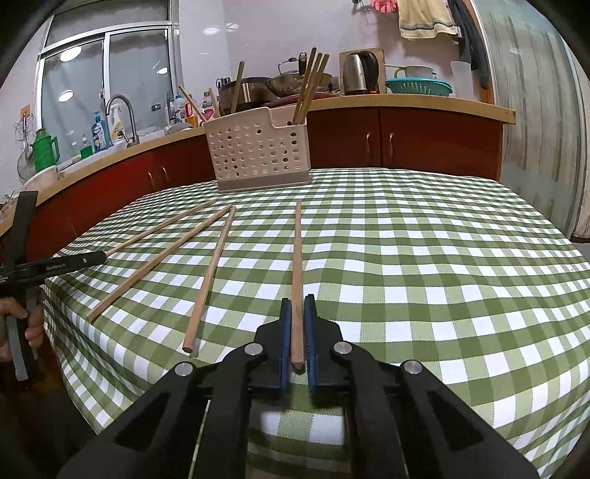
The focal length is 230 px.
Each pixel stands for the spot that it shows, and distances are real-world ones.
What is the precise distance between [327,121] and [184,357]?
73.2 cm

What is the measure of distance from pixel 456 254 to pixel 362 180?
0.813 feet

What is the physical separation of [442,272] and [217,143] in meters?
0.40

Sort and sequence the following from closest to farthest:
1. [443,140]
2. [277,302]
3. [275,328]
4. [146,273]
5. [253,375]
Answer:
[253,375], [275,328], [277,302], [146,273], [443,140]

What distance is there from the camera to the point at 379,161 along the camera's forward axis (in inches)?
24.35

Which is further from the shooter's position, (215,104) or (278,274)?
(215,104)

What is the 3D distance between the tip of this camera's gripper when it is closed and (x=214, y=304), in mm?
63

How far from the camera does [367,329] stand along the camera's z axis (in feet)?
0.38

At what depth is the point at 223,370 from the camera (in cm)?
6.6

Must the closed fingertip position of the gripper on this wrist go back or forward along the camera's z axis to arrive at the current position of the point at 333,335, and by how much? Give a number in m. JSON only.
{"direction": "back", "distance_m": 0.040}

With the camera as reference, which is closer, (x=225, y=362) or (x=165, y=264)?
(x=225, y=362)

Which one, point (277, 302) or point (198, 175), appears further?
point (198, 175)

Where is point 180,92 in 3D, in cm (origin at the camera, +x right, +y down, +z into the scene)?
(-81.6, -110.6, 115.3)

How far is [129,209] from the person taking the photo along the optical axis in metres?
0.50

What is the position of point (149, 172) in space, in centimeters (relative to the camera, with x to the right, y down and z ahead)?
(-56.6, -29.4, 70.2)

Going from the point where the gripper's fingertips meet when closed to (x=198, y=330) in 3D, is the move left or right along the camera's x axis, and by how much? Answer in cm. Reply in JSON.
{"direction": "left", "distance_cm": 6.3}

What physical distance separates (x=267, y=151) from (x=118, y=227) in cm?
34.7

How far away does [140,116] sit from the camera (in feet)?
3.55

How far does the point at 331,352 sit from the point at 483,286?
0.13 m

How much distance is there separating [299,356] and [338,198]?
0.24 m

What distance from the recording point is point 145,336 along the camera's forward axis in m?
0.12

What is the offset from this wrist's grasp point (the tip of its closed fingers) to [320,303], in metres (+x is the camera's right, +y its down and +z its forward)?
(0.014, -0.003, 0.009)

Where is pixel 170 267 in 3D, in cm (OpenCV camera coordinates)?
(-12.5, 1.8, 19.8)

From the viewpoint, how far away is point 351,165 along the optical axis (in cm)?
68.1

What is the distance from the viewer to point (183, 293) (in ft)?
0.53

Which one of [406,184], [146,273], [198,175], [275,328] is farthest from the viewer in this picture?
[198,175]

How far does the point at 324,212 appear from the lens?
0.27 m
